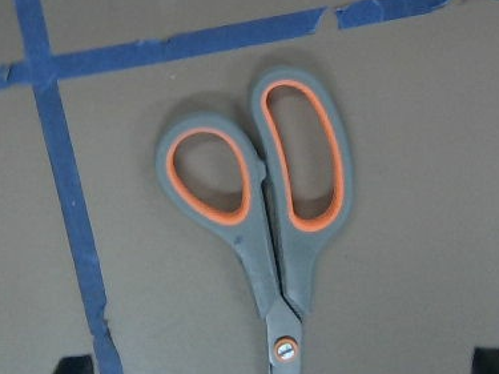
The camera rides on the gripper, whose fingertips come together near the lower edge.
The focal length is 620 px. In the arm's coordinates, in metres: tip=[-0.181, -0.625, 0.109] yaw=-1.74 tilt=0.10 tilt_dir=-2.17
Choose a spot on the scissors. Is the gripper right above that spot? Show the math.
Scissors: pixel (264, 222)
Going straight down, the gripper lands at: (240, 247)
Error right in the picture ≈ 0.009 m
Error up in the picture ≈ 0.010 m
Picture right, in the arm's axes = (cos(yaw), sin(yaw)) = (cos(-1.74), sin(-1.74)) = (-0.168, -0.986)
Picture up, in the arm's axes = (-sin(yaw), cos(yaw)) = (0.986, -0.168)
Move = error right × picture right + error up × picture up = 0.009 × (-0.168, -0.986) + 0.010 × (0.986, -0.168) = (0.008, -0.011) m
Goal = tip + move = (-0.181, -0.625) + (0.008, -0.011) = (-0.173, -0.636) m
Distance to move = √(0.008² + (-0.011)²) = 0.014 m
Lined up (within 0.02 m)? 0.014 < 0.02, so yes
